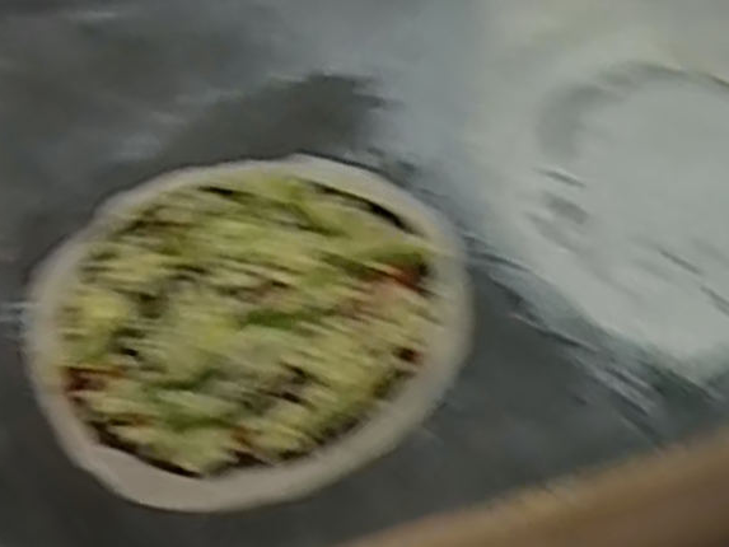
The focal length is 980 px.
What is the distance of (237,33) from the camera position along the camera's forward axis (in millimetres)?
913

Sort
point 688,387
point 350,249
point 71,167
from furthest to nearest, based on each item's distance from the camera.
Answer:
point 71,167, point 350,249, point 688,387

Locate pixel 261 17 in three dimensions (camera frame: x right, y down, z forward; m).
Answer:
(-0.096, -0.240, 0.923)

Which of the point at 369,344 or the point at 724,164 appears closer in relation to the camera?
the point at 369,344

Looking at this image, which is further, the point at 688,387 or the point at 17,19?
the point at 17,19

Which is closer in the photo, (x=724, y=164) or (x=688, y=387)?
(x=688, y=387)

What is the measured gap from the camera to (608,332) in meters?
0.712

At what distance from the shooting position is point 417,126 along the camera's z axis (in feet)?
2.810

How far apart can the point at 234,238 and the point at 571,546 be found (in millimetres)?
343

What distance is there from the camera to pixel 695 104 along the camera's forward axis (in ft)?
2.766

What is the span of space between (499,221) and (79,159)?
0.364 meters

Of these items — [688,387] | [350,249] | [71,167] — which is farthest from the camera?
[71,167]

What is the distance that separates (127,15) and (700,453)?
631mm

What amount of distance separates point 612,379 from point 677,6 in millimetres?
412

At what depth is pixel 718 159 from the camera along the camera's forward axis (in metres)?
0.804

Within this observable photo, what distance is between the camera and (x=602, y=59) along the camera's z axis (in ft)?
2.864

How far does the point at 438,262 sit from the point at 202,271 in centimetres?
17.9

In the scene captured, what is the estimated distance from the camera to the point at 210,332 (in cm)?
71.7

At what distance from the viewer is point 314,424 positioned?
67.2 cm

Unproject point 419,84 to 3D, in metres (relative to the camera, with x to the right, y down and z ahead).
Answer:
(0.049, -0.170, 0.881)

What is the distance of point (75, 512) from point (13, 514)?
0.133ft

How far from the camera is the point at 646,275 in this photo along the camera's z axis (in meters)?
0.742

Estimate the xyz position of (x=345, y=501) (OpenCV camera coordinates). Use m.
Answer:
(-0.013, 0.155, 0.667)
